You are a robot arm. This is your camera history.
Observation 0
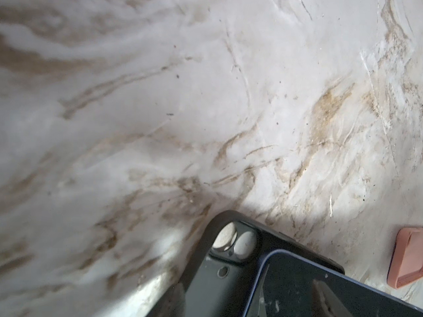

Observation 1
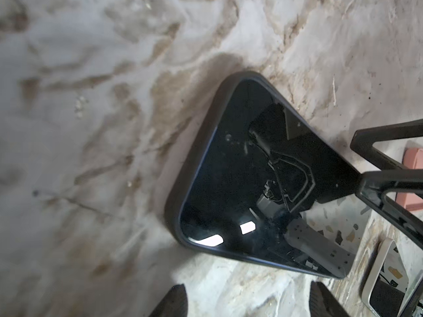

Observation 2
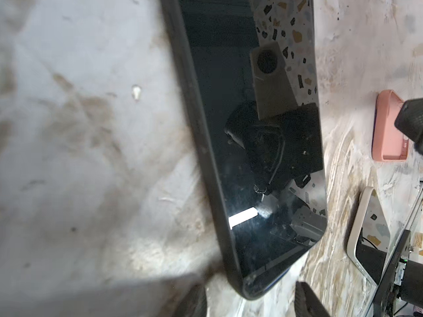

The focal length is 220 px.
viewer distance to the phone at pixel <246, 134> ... 0.097 metres
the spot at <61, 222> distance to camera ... 0.069 metres
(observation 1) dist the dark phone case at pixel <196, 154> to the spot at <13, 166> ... 0.053 metres
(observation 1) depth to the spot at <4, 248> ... 0.074 metres
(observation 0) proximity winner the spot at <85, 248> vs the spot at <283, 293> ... The spot at <85, 248>
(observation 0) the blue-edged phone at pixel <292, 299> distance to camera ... 0.118 metres
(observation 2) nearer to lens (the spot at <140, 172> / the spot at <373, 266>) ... The spot at <140, 172>
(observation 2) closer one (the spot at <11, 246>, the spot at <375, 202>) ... The spot at <11, 246>
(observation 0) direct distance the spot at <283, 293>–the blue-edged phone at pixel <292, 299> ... 0.007 metres
